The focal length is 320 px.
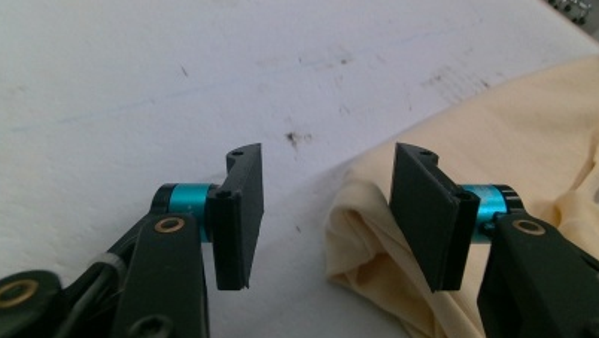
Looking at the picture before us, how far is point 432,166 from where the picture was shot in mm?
90

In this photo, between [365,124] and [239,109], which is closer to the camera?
[239,109]

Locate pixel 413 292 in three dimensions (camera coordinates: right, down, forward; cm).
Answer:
(3.5, 3.8, 10.0)

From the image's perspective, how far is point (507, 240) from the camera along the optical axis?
2.54 inches

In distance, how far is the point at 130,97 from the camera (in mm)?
131

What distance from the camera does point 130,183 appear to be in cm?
11.2

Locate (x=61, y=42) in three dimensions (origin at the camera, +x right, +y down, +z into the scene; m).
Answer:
(-0.100, -0.053, 0.134)

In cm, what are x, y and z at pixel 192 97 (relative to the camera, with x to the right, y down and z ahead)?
(-4.7, -3.2, 14.2)

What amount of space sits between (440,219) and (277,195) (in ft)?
0.219

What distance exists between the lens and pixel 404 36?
0.240 meters

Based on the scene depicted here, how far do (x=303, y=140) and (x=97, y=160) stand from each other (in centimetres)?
8.2

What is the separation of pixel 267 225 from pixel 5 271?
76 mm

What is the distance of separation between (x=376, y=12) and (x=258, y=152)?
0.665 feet

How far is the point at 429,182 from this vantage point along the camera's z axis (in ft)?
0.276

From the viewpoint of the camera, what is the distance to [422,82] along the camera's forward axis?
0.697 feet

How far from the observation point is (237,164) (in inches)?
3.49

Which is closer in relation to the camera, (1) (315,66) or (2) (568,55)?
(1) (315,66)

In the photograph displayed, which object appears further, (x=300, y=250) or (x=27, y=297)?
(x=300, y=250)

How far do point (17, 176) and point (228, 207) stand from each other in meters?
0.079

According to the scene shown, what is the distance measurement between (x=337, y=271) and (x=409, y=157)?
45 millimetres

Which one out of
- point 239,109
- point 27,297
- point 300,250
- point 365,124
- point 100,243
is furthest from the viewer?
point 365,124

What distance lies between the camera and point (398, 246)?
0.098 meters

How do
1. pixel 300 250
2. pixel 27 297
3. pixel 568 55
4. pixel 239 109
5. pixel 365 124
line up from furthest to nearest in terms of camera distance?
pixel 568 55
pixel 365 124
pixel 239 109
pixel 300 250
pixel 27 297
